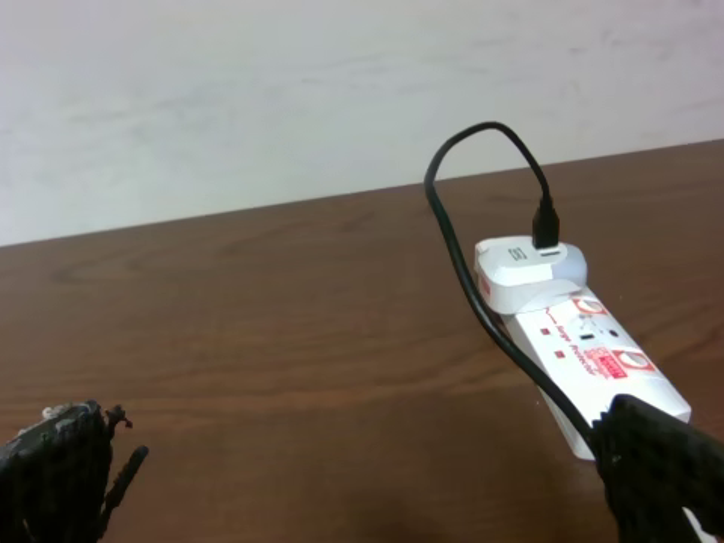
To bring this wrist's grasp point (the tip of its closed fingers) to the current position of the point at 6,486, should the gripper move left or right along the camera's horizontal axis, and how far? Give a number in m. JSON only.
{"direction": "left", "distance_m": 0.047}

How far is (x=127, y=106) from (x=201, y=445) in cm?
40.6

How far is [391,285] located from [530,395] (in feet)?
0.518

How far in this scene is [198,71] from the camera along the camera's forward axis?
1.711 feet

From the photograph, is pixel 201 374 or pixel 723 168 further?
pixel 723 168

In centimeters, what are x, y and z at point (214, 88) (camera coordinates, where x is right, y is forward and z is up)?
(-16.3, 53.2, 20.2)

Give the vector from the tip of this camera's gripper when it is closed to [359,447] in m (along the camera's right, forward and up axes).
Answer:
(0.002, 0.191, -0.068)

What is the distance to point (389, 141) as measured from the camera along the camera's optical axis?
579 mm

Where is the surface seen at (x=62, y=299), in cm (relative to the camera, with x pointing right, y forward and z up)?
(-30.6, 48.7, -2.9)

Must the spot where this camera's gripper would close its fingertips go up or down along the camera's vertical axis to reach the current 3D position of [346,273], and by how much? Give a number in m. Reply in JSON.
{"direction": "up", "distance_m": 0.032}

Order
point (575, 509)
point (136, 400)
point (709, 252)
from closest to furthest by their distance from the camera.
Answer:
1. point (575, 509)
2. point (136, 400)
3. point (709, 252)

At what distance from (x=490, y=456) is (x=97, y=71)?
53.5 centimetres

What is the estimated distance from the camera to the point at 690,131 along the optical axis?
60.3 cm

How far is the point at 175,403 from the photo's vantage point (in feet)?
1.111

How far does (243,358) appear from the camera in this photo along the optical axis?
0.369 m

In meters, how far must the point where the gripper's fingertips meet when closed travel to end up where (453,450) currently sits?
0.199

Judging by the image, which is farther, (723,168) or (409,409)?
(723,168)

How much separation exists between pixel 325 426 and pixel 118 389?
0.553 feet

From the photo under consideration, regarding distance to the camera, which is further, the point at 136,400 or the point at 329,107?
the point at 329,107

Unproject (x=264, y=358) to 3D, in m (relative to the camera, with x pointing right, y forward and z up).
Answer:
(-0.074, 0.366, -0.065)

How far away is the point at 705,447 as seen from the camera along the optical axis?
73 mm

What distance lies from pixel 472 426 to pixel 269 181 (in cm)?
40.6

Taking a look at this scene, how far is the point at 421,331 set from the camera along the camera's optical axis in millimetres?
364

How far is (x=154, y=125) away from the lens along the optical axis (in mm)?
546

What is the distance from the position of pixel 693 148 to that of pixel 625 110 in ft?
0.332

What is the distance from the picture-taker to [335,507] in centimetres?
25.6

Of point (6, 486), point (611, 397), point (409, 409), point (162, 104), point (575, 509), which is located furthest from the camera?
point (162, 104)
